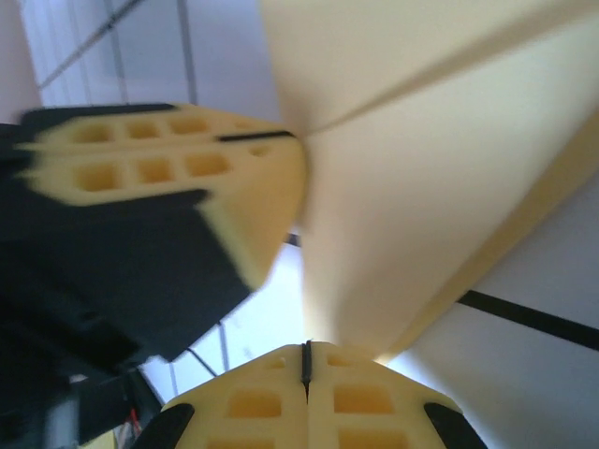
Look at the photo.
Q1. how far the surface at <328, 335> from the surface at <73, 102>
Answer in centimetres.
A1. Straight line: 36.5 cm.

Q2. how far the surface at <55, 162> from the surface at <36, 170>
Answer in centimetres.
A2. Straight line: 0.4 cm.

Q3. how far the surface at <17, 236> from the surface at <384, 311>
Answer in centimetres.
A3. Straight line: 8.3 cm.

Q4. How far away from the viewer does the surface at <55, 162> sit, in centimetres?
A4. Approximately 8.3 cm.

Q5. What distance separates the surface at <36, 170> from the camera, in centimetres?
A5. Somewhere near 8.1 cm.

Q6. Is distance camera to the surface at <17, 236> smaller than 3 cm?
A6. no

